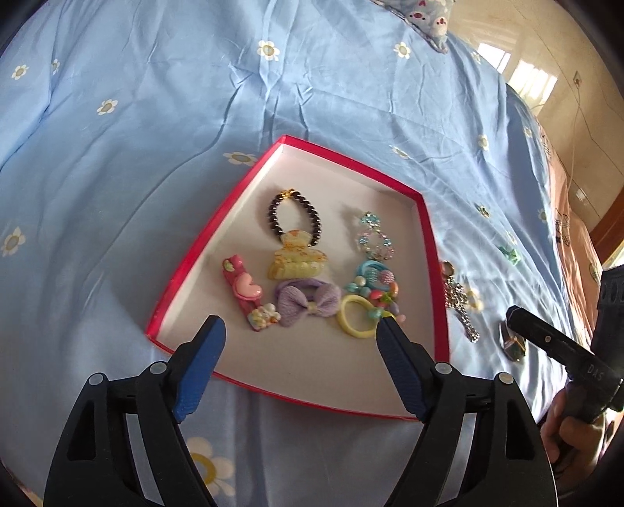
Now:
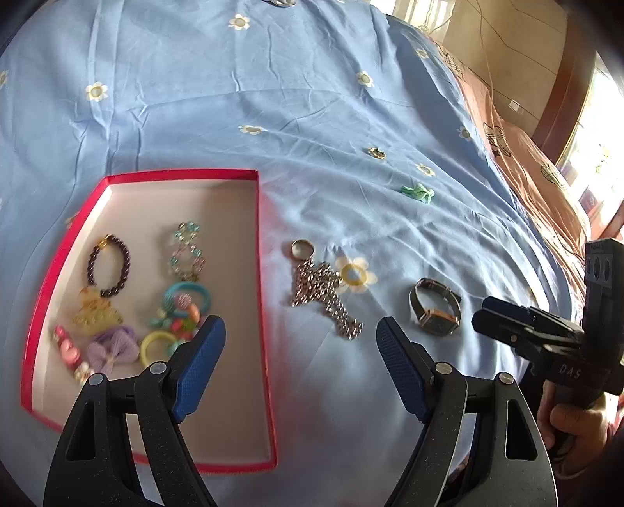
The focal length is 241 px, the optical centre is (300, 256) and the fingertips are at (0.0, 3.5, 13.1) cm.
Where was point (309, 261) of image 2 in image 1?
[451, 279]
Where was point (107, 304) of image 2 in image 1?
[321, 254]
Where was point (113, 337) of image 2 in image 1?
[322, 288]
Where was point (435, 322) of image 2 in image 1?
[513, 348]
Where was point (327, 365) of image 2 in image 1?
[463, 354]
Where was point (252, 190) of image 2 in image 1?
[411, 208]
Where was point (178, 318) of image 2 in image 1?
[377, 289]
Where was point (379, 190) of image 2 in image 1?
[489, 243]
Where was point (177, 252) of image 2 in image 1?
[367, 234]
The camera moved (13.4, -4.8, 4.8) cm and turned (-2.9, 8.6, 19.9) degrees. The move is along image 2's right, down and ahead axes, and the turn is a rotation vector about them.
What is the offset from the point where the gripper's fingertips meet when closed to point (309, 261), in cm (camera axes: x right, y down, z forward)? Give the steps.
Match in image 1: (451, 279)
Lens distortion: too large to triangulate
Estimated depth ~ 23.0 cm
Right of the camera = (x - centre x) * depth / focal length = (309 - 300) * 23.0 / 241 = 0.9 cm
Down from the camera = (y - centre y) * depth / focal length = (261 - 256) * 23.0 / 241 = 0.5 cm
From the fingertips = (right, down, depth) - fingertips = (0.9, 0.5, 23.0) - (0.0, 3.5, 13.1) = (0.9, -3.0, 9.9) cm
If I closed now, would that point be between the fingertips? no
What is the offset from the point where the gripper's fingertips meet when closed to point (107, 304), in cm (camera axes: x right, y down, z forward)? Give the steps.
Match in image 1: (321, 254)
Lens distortion: too large to triangulate
Estimated depth ~ 13.8 cm
Right of the camera ~ -14.9 cm
Down from the camera ~ 3.7 cm
From the fingertips = (right, down, depth) - fingertips = (-14.9, 3.7, 13.8) - (0.0, 3.5, 13.1) = (-14.9, 0.2, 0.7) cm
If I closed now, would that point be between the fingertips? no
